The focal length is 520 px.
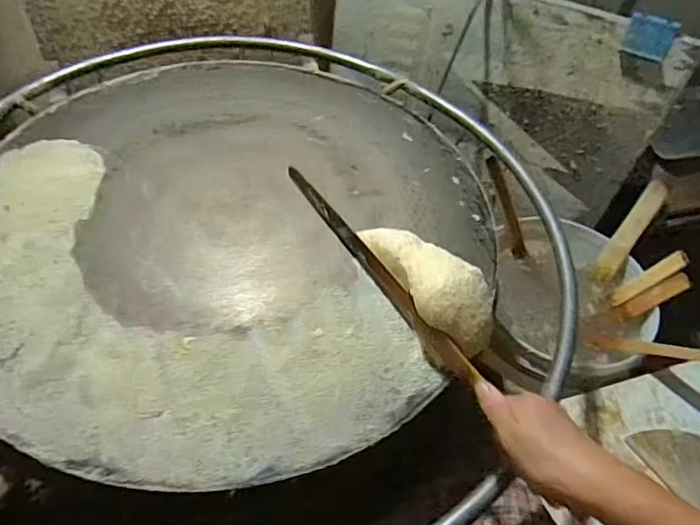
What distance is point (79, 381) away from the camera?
48.0cm

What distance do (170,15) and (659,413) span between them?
1014 mm

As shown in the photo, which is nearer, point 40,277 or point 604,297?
point 40,277

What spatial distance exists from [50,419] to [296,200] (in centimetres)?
34.5

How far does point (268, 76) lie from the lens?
2.665 feet

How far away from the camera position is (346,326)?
0.539 metres

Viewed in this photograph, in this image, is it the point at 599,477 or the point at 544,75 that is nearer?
the point at 599,477

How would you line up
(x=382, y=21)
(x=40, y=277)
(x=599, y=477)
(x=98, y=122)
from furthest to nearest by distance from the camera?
(x=382, y=21)
(x=98, y=122)
(x=40, y=277)
(x=599, y=477)

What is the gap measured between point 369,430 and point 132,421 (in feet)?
0.703

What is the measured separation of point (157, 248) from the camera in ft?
1.900

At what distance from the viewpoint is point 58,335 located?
506 mm

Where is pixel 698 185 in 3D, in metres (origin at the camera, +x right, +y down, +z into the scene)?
(0.921, -0.203, 1.392)

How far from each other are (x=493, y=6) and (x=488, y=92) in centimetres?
14.7

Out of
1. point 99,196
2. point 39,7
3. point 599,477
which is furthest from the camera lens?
point 39,7

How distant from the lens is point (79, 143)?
679 mm

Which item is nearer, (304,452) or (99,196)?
(304,452)

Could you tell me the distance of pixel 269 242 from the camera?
596mm

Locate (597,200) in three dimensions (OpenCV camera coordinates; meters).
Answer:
(0.468, -0.116, 0.991)

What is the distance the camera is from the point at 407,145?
73.3 centimetres

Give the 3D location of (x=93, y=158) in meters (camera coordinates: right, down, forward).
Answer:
(-0.330, -0.133, 0.661)

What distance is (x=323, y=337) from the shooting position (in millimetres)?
529

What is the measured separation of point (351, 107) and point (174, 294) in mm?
402

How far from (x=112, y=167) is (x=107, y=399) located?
0.319m
